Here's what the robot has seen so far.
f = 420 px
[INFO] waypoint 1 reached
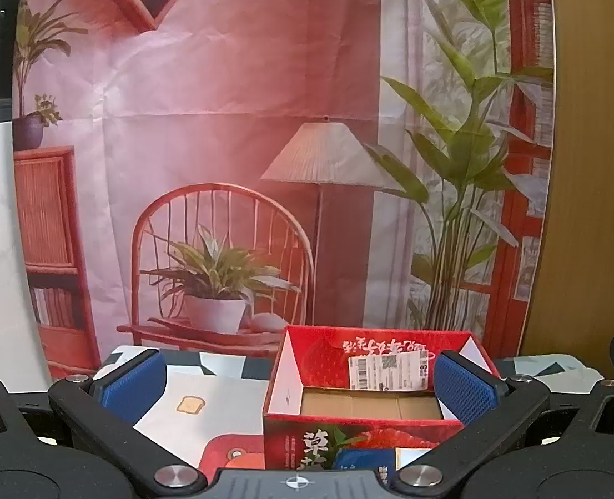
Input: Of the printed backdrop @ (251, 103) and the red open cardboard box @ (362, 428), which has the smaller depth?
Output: red open cardboard box
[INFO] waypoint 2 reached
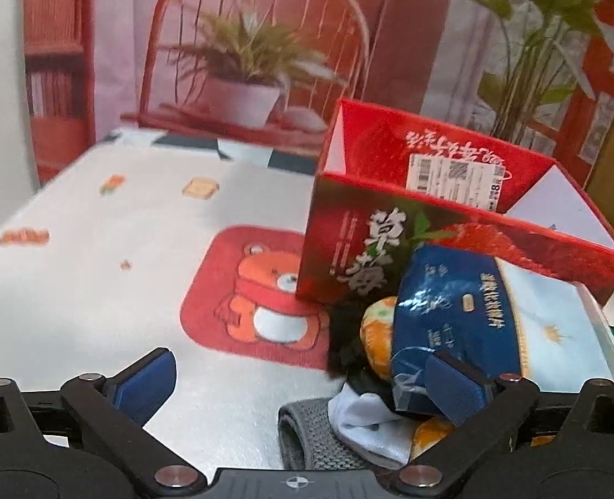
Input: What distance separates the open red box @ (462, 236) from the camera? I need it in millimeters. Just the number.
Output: 319
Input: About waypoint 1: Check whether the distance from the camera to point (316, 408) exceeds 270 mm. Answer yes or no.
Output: yes
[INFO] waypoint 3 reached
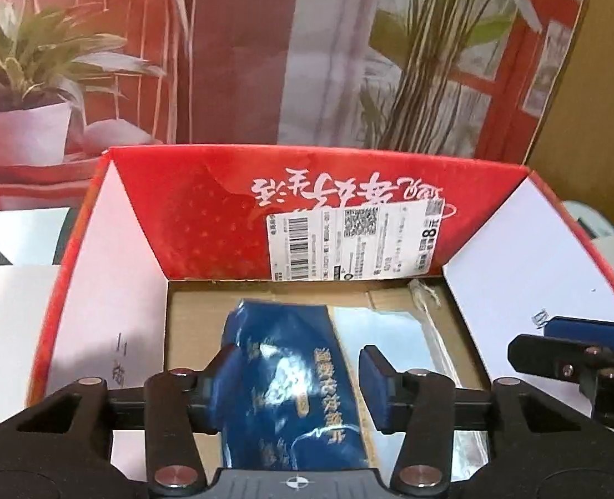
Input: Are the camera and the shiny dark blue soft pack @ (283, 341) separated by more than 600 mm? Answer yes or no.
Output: no
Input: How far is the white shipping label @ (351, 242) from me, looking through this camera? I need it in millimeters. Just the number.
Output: 307
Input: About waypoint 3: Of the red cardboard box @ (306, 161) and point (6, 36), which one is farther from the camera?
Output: point (6, 36)
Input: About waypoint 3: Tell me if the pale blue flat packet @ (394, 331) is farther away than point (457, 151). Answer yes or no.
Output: no
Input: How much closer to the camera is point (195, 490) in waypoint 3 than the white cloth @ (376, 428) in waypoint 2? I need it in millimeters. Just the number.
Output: 181
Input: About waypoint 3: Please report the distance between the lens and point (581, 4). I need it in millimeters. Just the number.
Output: 417
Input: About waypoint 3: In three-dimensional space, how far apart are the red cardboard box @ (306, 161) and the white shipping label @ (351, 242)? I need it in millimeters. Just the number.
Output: 77
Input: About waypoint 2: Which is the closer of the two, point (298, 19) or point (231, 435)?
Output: point (231, 435)
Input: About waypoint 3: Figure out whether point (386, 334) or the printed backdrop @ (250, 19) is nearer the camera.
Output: point (386, 334)
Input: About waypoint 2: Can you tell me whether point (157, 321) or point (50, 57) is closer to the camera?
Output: point (157, 321)
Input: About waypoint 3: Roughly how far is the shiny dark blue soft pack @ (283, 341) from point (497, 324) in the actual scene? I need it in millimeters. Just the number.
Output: 159
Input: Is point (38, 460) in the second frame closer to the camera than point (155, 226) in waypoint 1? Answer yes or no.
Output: yes
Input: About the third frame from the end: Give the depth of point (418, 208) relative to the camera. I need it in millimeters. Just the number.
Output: 836
